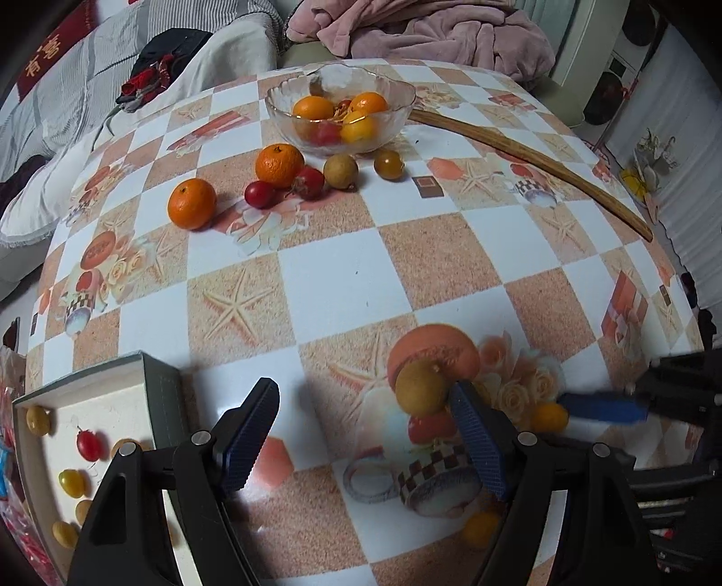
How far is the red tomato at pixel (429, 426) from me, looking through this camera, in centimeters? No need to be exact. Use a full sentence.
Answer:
The range from the camera to the red tomato at pixel (429, 426) is 13cm.
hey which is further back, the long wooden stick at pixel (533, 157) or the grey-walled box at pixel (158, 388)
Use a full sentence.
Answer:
Measured from the camera, the farther of the long wooden stick at pixel (533, 157) and the grey-walled box at pixel (158, 388) is the long wooden stick.
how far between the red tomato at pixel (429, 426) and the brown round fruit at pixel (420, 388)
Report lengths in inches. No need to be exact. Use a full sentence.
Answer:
Going straight from the red tomato at pixel (429, 426) to the brown round fruit at pixel (420, 388) covers 1in.
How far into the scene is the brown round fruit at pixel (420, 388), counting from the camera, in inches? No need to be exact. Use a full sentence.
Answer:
The brown round fruit at pixel (420, 388) is at a depth of 5in.
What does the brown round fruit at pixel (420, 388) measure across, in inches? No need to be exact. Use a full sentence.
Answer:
Width-wise, the brown round fruit at pixel (420, 388) comes in at 1in.
